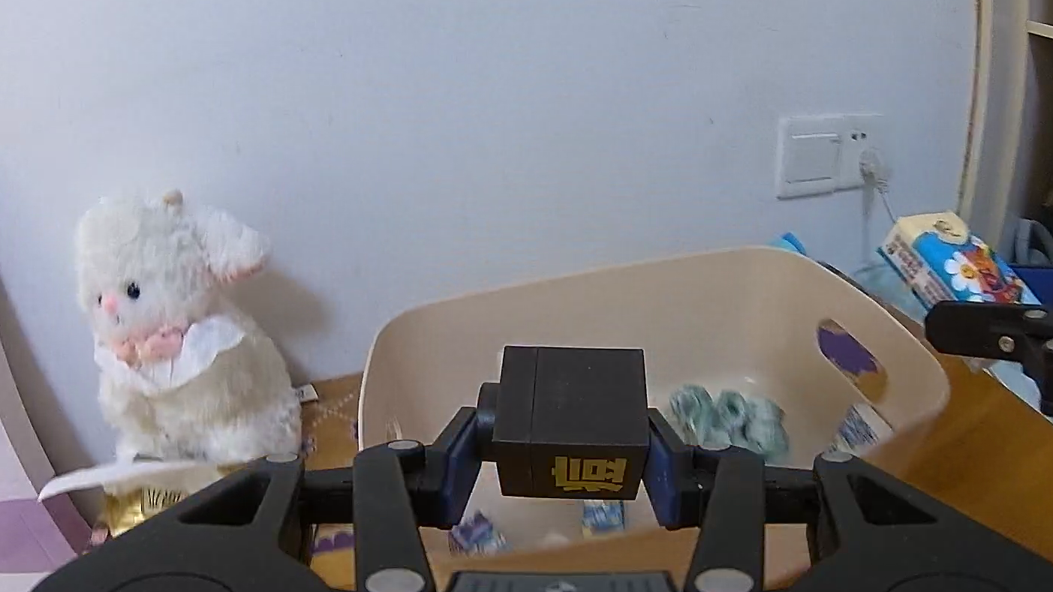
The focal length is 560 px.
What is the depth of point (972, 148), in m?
0.65
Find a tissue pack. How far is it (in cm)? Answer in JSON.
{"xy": [943, 266], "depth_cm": 16.7}
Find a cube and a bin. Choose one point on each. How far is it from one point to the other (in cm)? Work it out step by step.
Cube: at (572, 424), depth ≈ 13.0 cm
Bin: at (906, 356), depth ≈ 27.8 cm
Offset in the image plane ≈ 19.6 cm
Depth offset = 27.8 - 13.0 = 14.8 cm
Total distance = sqrt(offset in the image plane^2 + depth offset^2) = sqrt(19.6^2 + 14.8^2) = 24.6 cm
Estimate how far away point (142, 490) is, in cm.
25.2
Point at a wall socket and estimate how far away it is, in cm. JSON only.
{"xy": [834, 157], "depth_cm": 56.6}
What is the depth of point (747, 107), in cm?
50.9
